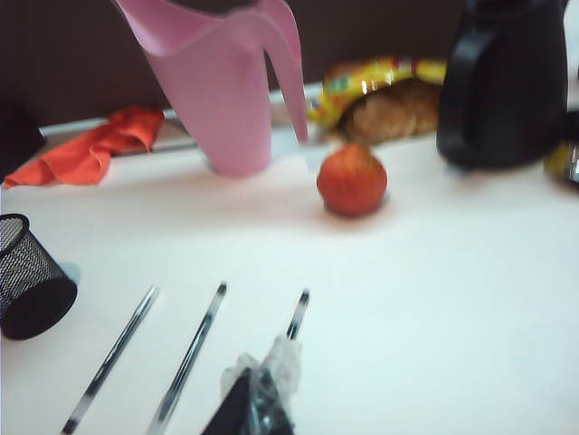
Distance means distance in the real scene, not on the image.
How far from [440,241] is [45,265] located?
1.309 feet

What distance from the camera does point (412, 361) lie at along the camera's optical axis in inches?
12.21

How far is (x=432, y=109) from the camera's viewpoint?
547 mm

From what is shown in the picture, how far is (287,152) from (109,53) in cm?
37.9

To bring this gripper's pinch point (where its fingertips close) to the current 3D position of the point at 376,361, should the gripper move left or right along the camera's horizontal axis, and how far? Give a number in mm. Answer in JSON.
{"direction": "right", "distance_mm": 72}

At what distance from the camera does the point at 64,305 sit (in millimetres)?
436

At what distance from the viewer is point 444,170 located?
1.591 ft

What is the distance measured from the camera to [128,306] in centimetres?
42.3

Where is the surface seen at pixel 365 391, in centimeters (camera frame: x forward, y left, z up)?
(30.1, -5.1, -12.7)

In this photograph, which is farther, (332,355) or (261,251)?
(261,251)

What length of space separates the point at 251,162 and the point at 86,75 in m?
0.415

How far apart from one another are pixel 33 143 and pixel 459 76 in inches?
30.67

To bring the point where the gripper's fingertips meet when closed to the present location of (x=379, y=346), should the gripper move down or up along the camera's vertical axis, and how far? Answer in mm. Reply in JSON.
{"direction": "down", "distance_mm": 66}

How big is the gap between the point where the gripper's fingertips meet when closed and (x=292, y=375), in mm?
242

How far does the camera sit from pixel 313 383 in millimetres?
314

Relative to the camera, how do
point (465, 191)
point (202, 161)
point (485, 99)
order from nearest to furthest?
point (485, 99)
point (465, 191)
point (202, 161)

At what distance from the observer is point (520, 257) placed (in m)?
0.362

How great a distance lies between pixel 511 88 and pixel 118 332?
1.463 ft

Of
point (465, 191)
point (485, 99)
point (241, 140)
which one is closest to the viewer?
point (485, 99)

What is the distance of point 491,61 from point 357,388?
1.028 feet

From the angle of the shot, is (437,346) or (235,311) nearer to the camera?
(437,346)

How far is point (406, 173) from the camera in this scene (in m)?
0.496

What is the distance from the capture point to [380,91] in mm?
560

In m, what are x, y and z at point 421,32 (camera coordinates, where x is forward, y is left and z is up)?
(0.653, -0.199, 0.290)

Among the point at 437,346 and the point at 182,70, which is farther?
the point at 182,70

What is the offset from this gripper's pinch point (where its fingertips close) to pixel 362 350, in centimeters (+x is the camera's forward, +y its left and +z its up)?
(23.0, -6.2, -6.9)

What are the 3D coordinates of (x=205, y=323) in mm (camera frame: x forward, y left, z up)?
(381, 82, -99)
